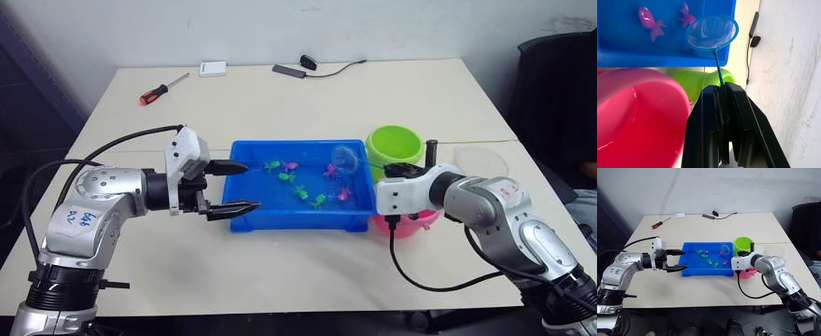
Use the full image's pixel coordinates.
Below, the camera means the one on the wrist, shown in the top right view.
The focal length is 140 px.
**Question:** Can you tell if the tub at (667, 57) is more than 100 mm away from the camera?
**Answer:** Yes

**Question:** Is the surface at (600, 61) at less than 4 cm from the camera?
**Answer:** No

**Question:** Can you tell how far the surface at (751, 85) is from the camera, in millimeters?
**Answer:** 662

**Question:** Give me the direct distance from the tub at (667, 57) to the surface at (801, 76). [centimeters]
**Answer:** 57.9

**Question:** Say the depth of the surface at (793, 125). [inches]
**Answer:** 23.3

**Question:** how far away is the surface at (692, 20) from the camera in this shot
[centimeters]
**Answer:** 24.4

